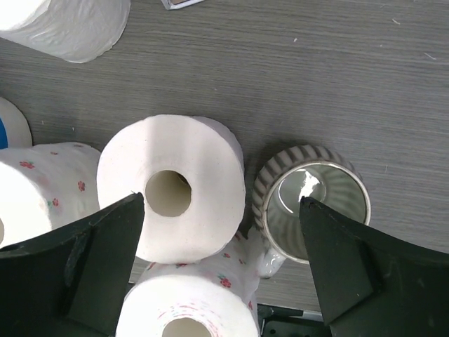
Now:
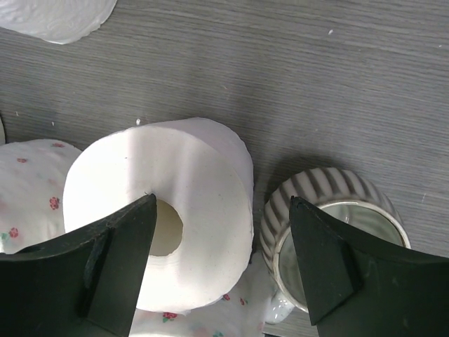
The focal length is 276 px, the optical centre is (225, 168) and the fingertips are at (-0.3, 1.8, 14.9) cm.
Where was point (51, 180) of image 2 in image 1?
[77, 169]
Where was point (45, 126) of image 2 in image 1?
[67, 131]
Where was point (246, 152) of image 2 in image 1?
[236, 139]
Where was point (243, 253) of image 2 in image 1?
[239, 208]
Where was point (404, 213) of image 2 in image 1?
[372, 183]
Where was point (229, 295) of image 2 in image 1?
[229, 254]
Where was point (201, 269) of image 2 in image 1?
[207, 223]
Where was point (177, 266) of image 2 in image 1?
[188, 222]
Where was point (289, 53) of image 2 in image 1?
[264, 58]
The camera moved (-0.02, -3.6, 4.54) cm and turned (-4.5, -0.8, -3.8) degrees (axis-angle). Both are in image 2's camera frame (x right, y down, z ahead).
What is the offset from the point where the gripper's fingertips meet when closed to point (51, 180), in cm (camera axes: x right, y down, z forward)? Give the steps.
Match in image 1: (77, 169)
Lens distortion: small
Corrected for the turn = (77, 169) rotated by (4.5, 0.8, 3.8) degrees = (82, 138)
Parallax in y = 138 − 180 = -42 px
Pixels from centre = 138 − 168 = -30 px
Depth = (focal length × move down − pixels from centre × move ahead) ÷ parallax = (276 × (-3.6) − (-30) × 4.54) ÷ (-42) = (-993.6 − (-136.2)) ÷ (-42) = -857.4 ÷ (-42) = 20.4 cm
Right of the camera = (x − centre x) × depth ÷ focal length = (51 − 225) × 20.4 ÷ 276 = -12.9 cm
Down from the camera = (y − centre y) × depth ÷ focal length = (180 − 168) × 20.4 ÷ 276 = 0.9 cm
From the fingertips = (right, down, depth) − fingertips = (-12.9, 0.9, 20.4) − (-0.3, 1.8, 14.9) = (-12.6, -0.9, 5.5) cm
Is that point where the fingertips would close? no
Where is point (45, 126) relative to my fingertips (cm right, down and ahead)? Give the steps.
Match in image 1: (67, 131)
Lens distortion: small
Corrected for the turn = (67, 131) rotated by (4.5, 0.8, 3.8) degrees = (73, 99)
Parallax in x = 73 − 45 = 28 px
Pixels from centre = 73 − 225 = -152 px
Depth = (focal length × move right − pixels from centre × move ahead) ÷ parallax = (276 × (-0.02) − (-152) × 4.54) ÷ 28 = (-5.52 − (-690.08)) ÷ 28 = 684.56 ÷ 28 = 24.4 cm
Right of the camera ≈ -16.1 cm
Down from the camera ≈ -3.8 cm
From the fingertips = (right, down, depth) − fingertips = (-16.1, -3.8, 24.4) − (-0.3, 1.8, 14.9) = (-15.8, -5.6, 9.5) cm
Is that point where the fingertips would close? no
